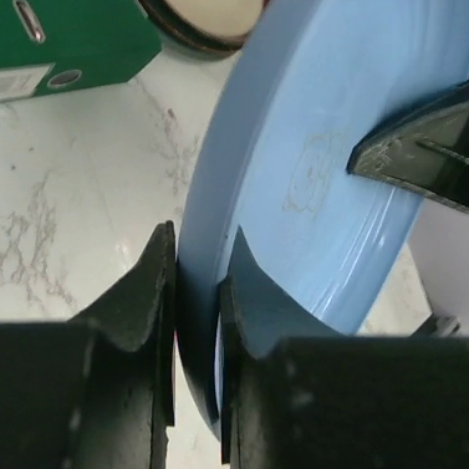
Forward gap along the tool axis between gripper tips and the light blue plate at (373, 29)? About 7.9 cm.
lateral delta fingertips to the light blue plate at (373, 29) Right by 6.6 cm.
